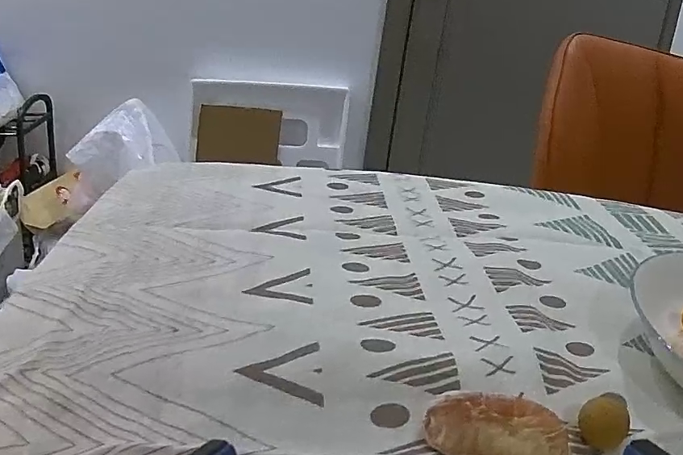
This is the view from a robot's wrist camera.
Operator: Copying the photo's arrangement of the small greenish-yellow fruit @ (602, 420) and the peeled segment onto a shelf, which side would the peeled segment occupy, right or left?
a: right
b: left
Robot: b
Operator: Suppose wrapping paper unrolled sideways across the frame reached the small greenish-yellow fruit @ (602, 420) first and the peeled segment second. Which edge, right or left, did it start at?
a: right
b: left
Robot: a
